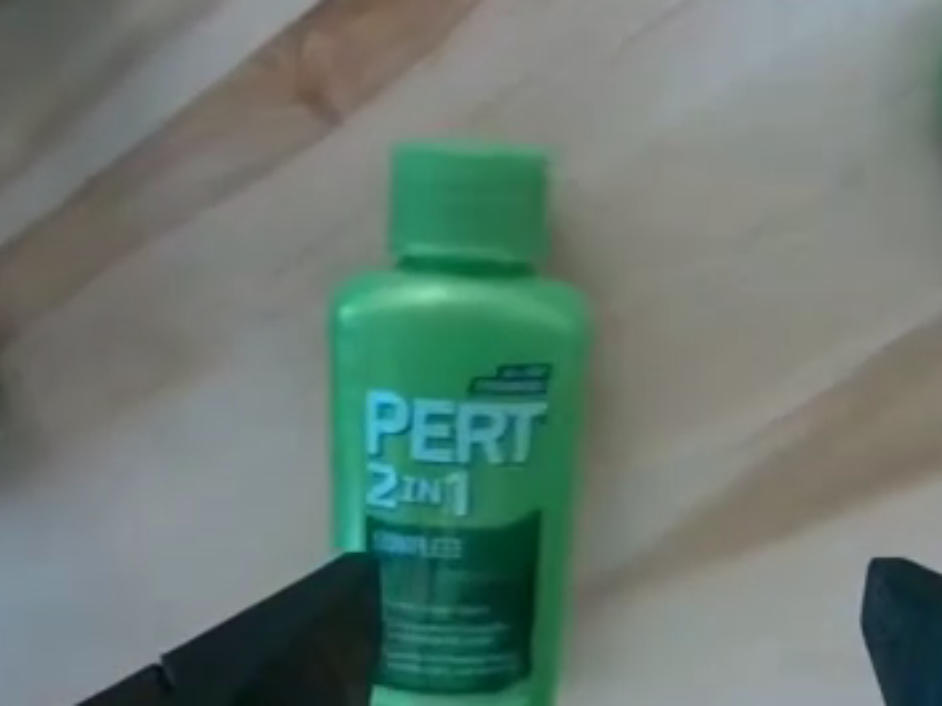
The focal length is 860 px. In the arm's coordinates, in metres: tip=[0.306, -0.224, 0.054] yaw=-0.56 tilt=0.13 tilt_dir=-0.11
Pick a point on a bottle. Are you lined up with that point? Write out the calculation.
Bottle: pixel (457, 330)
Going straight down, the gripper lands at: (587, 520)
Error right in the image ≈ -0.020 m
Error up in the image ≈ 0.031 m
Image right, in the arm's axes = (cos(yaw), sin(yaw)) = (cos(-0.56), sin(-0.56)) = (0.847, -0.531)
Image up, in the arm's axes = (-sin(yaw), cos(yaw)) = (0.531, 0.847)
Move = error right · image right + error up · image up = -0.020 · (0.847, -0.531) + 0.031 · (0.531, 0.847) = (0.000, 0.037) m
Target = tip + move = (0.306, -0.224) + (0.000, 0.037) = (0.306, -0.187) m
Distance to move = √(0.000² + 0.037²) = 0.037 m
Lined up (within 0.02 m)? 0.037 ≥ 0.02, so no
